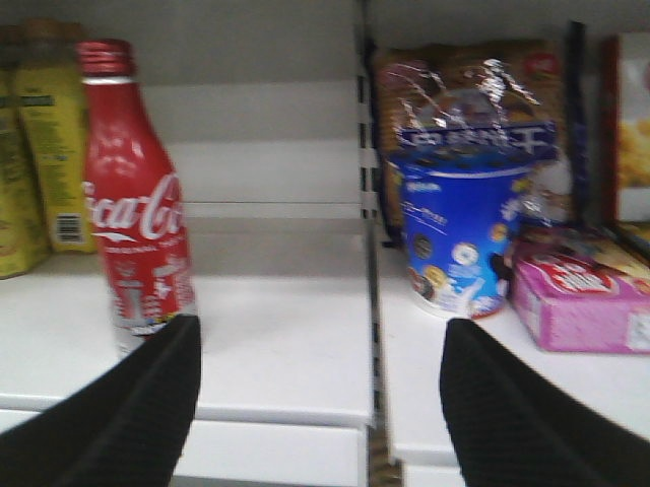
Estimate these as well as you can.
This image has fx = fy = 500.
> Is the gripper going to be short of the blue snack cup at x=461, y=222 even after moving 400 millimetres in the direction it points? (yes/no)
no
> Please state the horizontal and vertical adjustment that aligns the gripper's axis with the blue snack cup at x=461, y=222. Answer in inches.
3.6 inches right, 1.7 inches down
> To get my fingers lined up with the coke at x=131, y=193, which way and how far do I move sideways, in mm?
101 millimetres left
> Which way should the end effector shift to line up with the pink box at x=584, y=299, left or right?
right
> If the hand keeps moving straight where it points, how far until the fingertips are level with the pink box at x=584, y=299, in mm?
about 161 millimetres
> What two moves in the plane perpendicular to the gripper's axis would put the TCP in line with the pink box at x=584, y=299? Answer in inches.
6.1 inches right, 3.0 inches down
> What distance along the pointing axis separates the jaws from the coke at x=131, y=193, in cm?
about 15.6 centimetres
